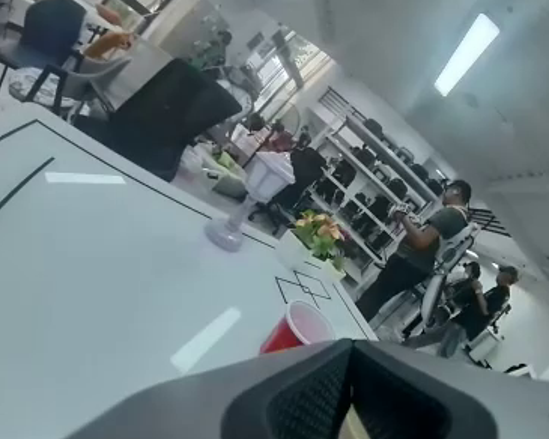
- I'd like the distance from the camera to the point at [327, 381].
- Depth: 7.8 cm.
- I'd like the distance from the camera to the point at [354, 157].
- Depth: 313.1 cm.
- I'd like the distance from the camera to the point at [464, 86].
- Depth: 177.4 cm.
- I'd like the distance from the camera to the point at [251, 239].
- Depth: 50.4 cm.
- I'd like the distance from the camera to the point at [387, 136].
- Depth: 303.6 cm.
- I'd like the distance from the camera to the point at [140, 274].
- Depth: 25.6 cm.
